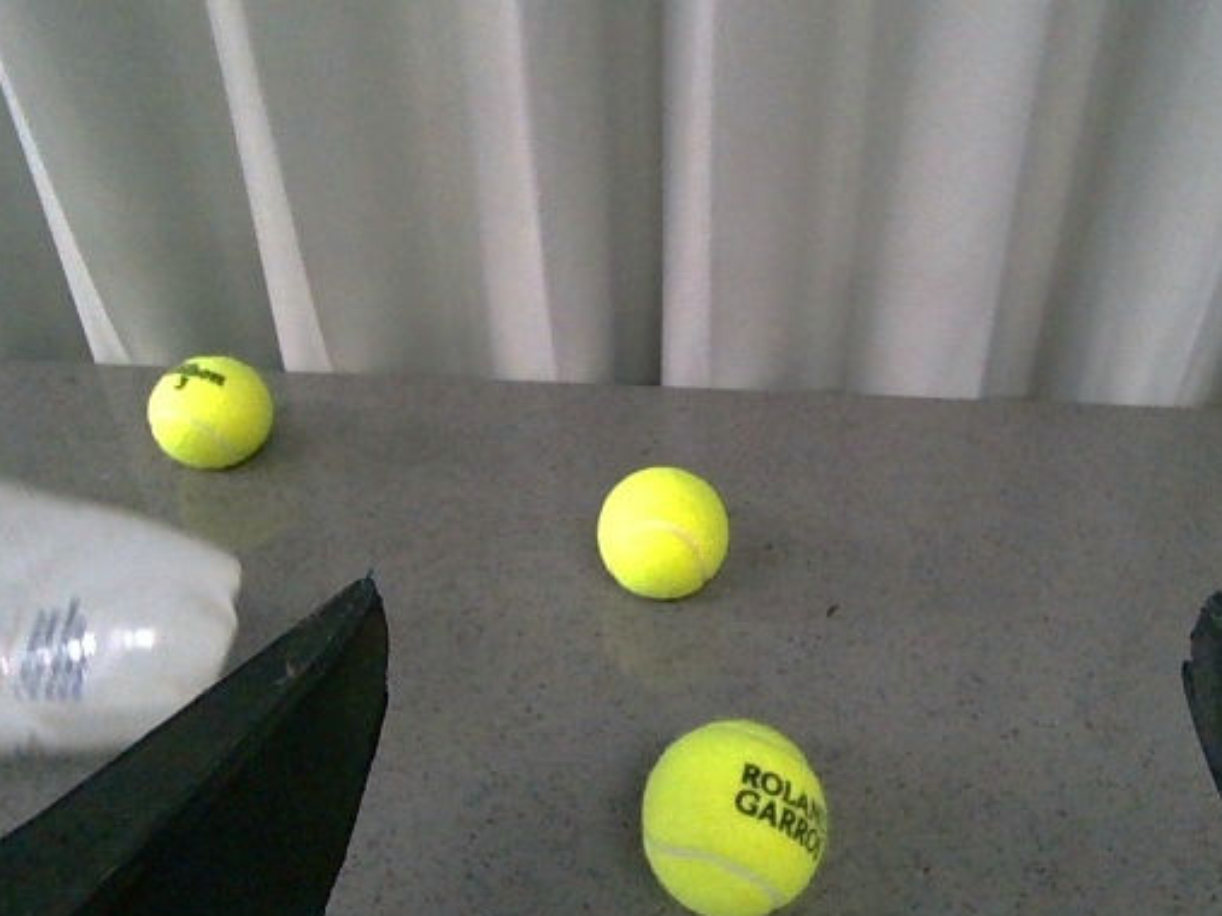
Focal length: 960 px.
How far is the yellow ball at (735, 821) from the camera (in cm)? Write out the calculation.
Actual size ≈ 6.5 cm
Opposite edges: (644, 821), (827, 821)
Size in the image = 827 - 644 = 183 px
Depth = focal length * actual size / size in the image = 960 * 6.5 / 183 = 34.1 cm
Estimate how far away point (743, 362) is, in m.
0.71
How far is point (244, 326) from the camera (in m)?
0.74
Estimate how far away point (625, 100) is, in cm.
63.3
